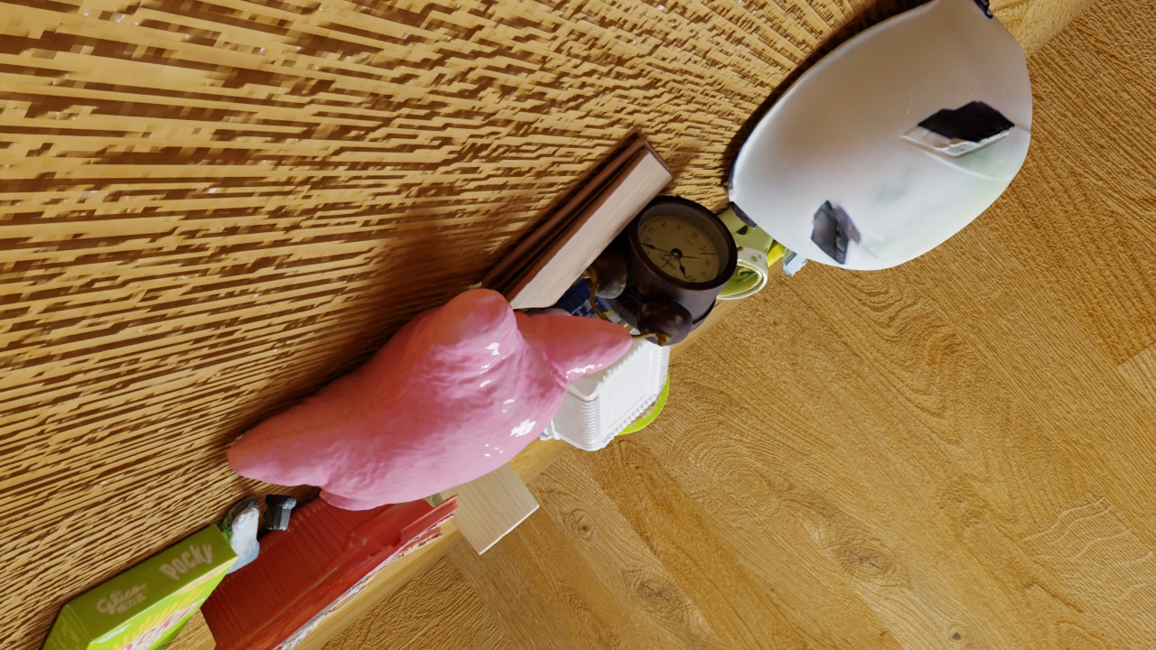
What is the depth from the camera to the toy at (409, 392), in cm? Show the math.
Opposite edges: (229, 466), (630, 336)
Real size across the line of sight ≈ 21.2 cm
Size in the image = sqrt((630 - 229)^2 + (466 - 336)^2) = 422 px
Focal length ≈ 830 px
Depth = focal length * real size / size in the image = 830 * 21.2 / 422 = 41.7 cm
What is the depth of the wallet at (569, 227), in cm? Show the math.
Opposite edges: (508, 300), (659, 156)
Real size across the line of sight ≈ 11.4 cm
Size in the image = sqrt((659 - 508)^2 + (300 - 156)^2) = 209 px
Depth = focal length * real size / size in the image = 830 * 11.4 / 209 = 45.3 cm
